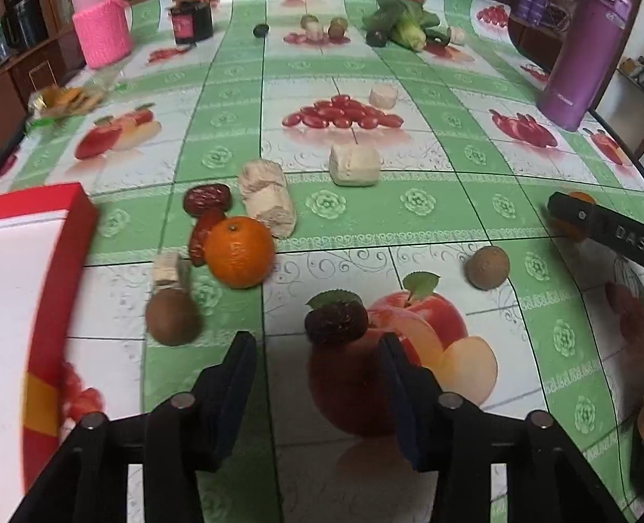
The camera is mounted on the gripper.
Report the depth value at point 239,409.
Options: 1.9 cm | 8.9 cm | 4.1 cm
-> 8.9 cm
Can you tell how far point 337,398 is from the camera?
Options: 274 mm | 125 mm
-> 125 mm
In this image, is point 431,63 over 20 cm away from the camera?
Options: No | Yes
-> Yes
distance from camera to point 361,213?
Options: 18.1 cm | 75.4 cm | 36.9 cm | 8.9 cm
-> 18.1 cm
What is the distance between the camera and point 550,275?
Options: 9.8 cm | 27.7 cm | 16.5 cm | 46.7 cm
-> 16.5 cm
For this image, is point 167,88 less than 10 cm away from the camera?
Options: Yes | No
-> No
